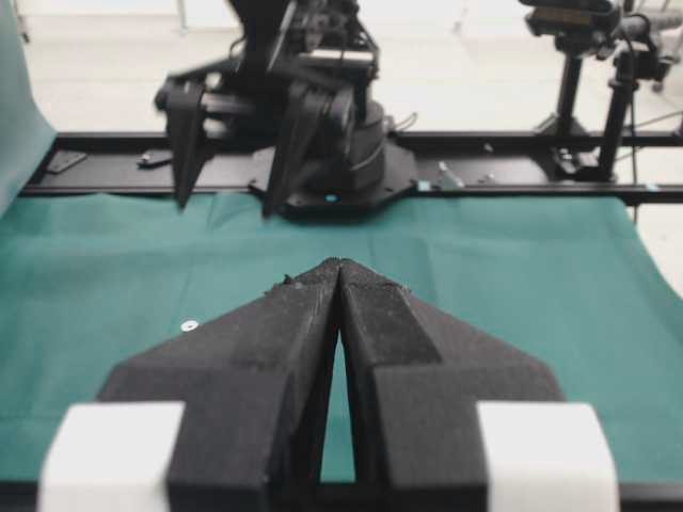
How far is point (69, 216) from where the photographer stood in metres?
0.65

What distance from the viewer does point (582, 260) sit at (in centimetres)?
60.6

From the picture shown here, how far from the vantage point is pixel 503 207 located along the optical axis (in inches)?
26.72

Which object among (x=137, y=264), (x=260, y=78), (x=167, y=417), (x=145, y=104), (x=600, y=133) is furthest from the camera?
(x=145, y=104)

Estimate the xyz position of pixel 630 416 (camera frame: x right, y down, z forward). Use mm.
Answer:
(205, 113, 461)

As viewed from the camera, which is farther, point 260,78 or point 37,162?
point 37,162

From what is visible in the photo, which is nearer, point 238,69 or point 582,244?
point 238,69

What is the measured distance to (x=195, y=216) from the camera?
644 millimetres

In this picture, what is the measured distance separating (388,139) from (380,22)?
272.4 cm

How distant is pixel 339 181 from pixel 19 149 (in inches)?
12.99

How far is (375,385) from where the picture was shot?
2.37 inches

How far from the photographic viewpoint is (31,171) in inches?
27.37

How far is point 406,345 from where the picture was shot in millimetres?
73

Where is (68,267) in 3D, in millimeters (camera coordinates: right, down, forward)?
(-222, 13, 578)

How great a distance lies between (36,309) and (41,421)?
120 millimetres

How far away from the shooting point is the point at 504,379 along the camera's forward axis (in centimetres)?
6.1

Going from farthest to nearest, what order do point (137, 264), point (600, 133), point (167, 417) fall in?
point (600, 133) > point (137, 264) > point (167, 417)

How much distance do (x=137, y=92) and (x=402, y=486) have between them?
2796mm

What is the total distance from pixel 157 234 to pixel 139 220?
0.110 ft

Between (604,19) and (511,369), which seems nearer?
(511,369)

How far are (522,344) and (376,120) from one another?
260mm

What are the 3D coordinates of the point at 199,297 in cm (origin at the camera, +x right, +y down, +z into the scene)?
(-10.5, 3.7, 54.7)

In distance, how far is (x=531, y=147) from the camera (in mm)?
804
